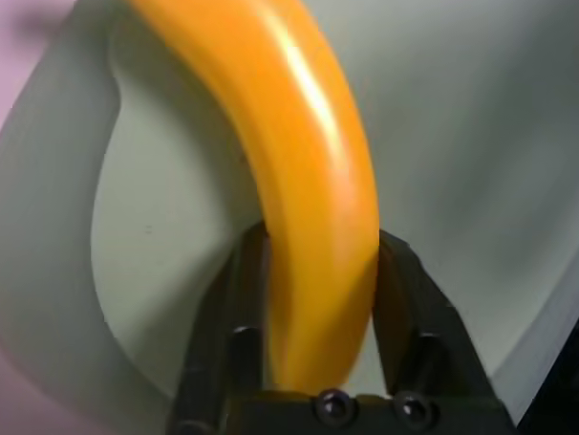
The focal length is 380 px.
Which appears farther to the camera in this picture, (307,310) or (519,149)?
(519,149)

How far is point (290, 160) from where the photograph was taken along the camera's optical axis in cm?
10.1

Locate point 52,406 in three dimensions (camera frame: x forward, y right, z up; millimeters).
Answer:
(132, -84, -67)

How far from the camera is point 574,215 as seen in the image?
16.5 centimetres

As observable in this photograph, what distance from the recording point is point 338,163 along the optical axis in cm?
10.2

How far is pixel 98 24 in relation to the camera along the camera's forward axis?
0.125 m

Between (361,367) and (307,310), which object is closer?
(307,310)

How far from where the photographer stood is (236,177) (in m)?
0.136

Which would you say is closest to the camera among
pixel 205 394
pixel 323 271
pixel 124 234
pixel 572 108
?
pixel 205 394

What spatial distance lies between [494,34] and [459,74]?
0.023 metres

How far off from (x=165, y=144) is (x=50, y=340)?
79 mm

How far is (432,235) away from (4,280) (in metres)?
0.158

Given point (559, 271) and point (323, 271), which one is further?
point (559, 271)

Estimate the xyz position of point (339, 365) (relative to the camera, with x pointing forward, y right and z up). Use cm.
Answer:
(11.5, 1.5, -4.5)

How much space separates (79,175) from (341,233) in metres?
0.091

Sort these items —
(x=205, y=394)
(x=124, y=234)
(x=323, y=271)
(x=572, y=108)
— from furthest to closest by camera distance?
(x=572, y=108) > (x=124, y=234) > (x=323, y=271) > (x=205, y=394)

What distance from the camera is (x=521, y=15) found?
0.155 m

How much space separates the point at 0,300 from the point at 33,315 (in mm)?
12

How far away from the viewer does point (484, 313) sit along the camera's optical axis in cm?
16.0

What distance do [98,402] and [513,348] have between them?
6.68 inches

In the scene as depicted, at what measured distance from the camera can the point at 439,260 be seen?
6.13 inches

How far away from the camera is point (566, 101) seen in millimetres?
161

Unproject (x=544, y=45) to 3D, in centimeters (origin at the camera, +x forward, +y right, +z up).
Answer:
(15.8, 10.7, 7.3)
